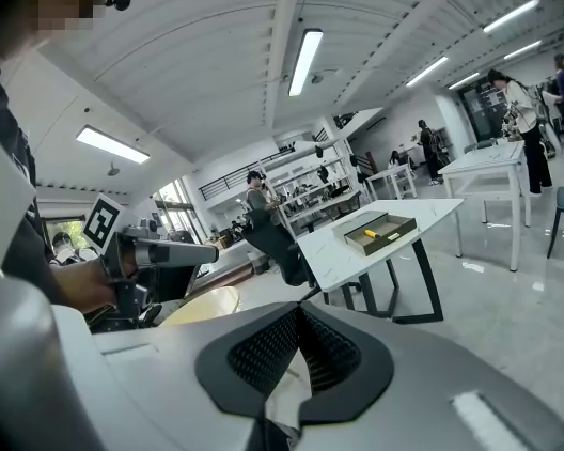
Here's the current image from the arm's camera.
### Estimate, in the real 3D scene, the distance from the point at [215, 177] to the screwdriver at [371, 233].
~6.00 m.

### Can you tell how far the screwdriver at [371, 233] is from the camera?
~0.60 m.

### In three-dimensional space, how far apart are the point at [257, 133] and the point at [317, 105]?
~1.65 m.

### What's the distance from my viewpoint to the point at [315, 299]?
~1.54 m.

### Please verify whether the lens is less than 4.3 m from the point at [215, 177].
No.

### How far does the camera sit from the point at [257, 133]?
~3.48 m.

### From the camera, how far is the point at [286, 114]?
~3.37 m.

